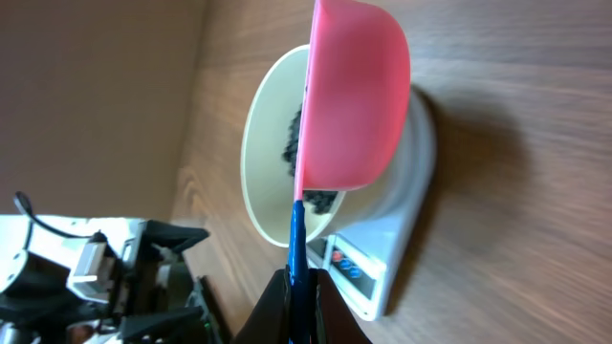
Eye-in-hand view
1. What's the distance from my viewpoint to the point at (302, 32)? (Unit: cm) Digits only.
44.8
2. What is the distance between the camera and the point at (355, 314)? (Unit: cm) Digits only.
31.9
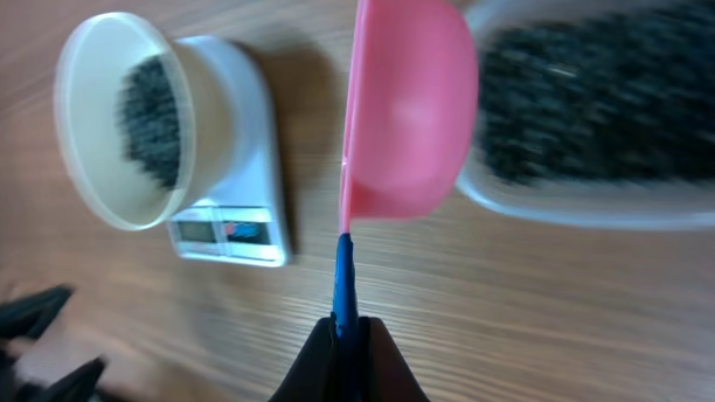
3. What's the distance from my viewpoint to the point at (113, 351)? (Unit: cm) Digits only.
58.3
4. What is the distance between the camera and the point at (312, 296)? (Unit: cm) Digits only.
37.0
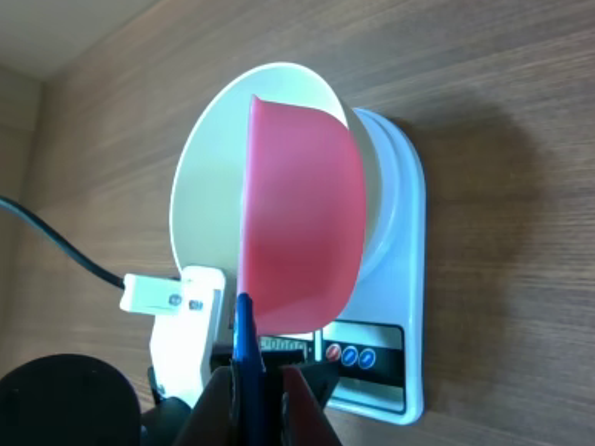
5. What's the distance from my viewpoint to the point at (212, 294)? (Unit: cm) Digits only.
25.1
6. What is the distance between the camera and the point at (471, 366)? (Unit: cm) Digits only.
31.4
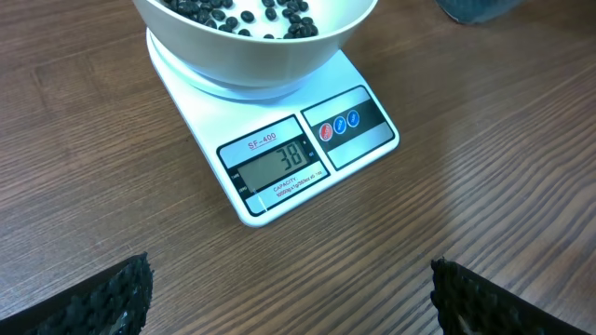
7. What's the distance from my viewpoint to the point at (168, 74)? (Unit: cm) Digits only.
22.7
8. What is the distance between the camera and the point at (514, 247)? (Unit: cm) Digits only.
26.4
